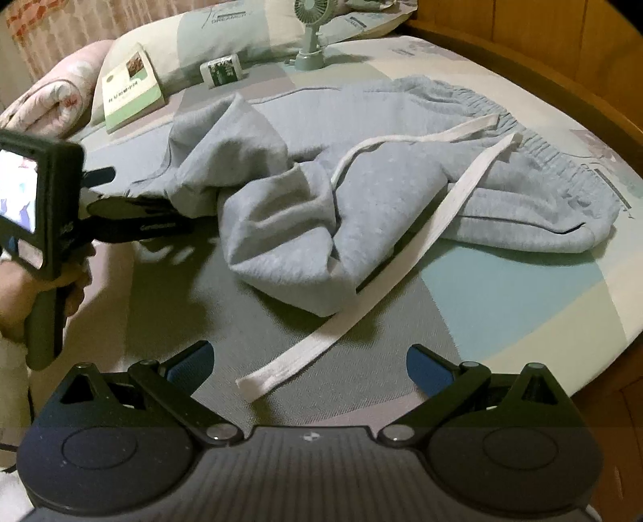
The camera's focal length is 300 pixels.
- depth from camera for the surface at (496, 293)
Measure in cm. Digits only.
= 19.0
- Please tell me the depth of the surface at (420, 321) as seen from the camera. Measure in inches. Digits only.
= 7.4
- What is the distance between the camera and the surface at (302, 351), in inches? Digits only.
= 7.2
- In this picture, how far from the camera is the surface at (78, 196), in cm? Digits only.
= 13.6
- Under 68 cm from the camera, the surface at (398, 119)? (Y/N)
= Y
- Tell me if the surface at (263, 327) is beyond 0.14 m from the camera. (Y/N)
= Y
